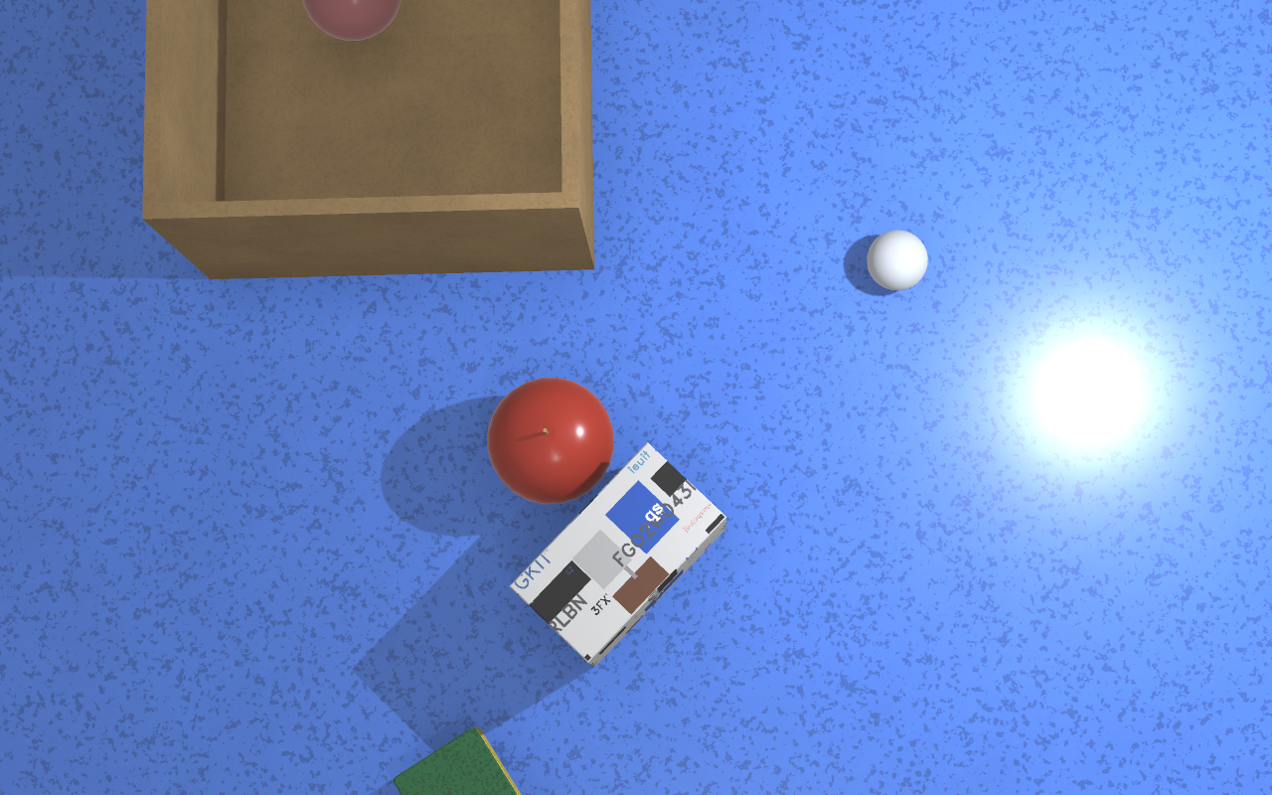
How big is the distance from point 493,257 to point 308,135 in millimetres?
167

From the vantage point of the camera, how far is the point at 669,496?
129.2 centimetres

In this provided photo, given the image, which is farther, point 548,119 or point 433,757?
point 548,119

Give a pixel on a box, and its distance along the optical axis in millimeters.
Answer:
(620,555), 1288 millimeters

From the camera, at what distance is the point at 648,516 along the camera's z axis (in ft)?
4.235

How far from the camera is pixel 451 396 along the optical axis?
1391mm

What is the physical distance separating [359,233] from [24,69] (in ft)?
1.045

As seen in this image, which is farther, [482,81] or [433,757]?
[482,81]

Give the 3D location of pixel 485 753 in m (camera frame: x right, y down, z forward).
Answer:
(-0.096, 0.226, 1.324)

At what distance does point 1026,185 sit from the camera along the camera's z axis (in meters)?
1.399

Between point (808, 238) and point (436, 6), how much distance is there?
0.301 metres

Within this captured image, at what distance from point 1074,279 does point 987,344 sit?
0.073 m

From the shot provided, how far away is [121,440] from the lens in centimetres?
139.5

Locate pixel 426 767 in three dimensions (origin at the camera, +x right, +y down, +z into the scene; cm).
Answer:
(-13.3, 23.5, 132.4)

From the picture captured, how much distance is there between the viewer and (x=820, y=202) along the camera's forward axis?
140.2 cm

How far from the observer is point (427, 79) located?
1423mm

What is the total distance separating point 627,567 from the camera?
4.221 feet
